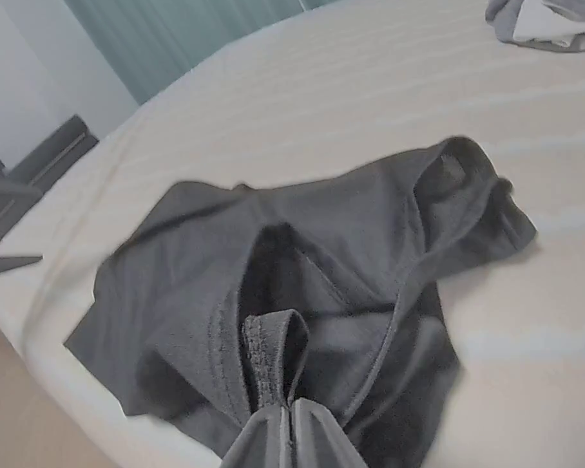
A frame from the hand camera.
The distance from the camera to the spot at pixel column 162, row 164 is 52.7cm.
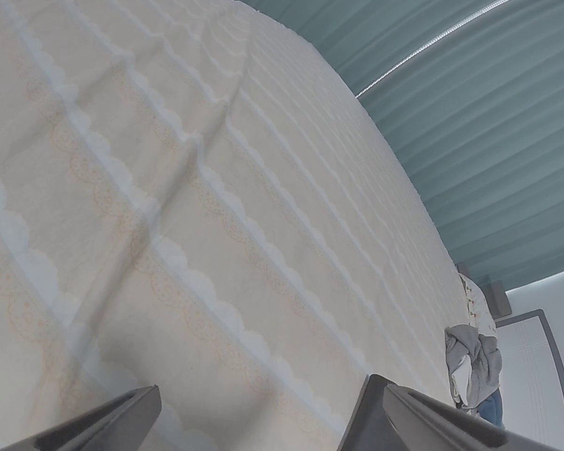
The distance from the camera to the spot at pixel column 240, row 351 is 14.7cm.
